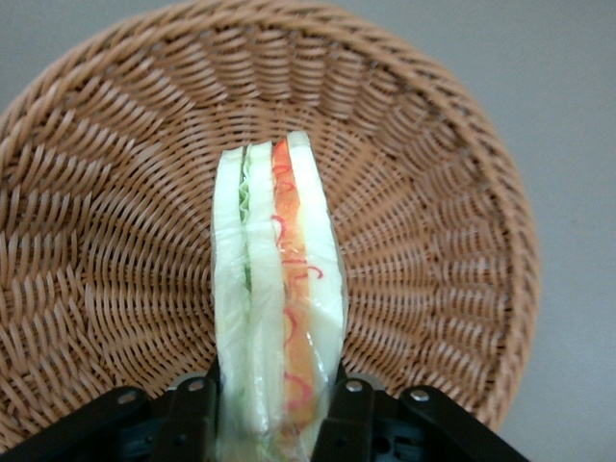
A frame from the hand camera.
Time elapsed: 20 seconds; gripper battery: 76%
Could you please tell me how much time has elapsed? The time elapsed is 20 seconds.
Is point [192, 376] or point [88, 29] the nearer one? Point [192, 376]
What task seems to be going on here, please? Picking up or placing a wrapped sandwich
What depth would a depth sensor at the camera report for the sandwich at [280, 308], in centimetres? Around 13.3 centimetres
Now determine: point [569, 265] or point [82, 297], which is farther from the camera? Point [569, 265]
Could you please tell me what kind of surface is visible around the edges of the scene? A plain grey surface
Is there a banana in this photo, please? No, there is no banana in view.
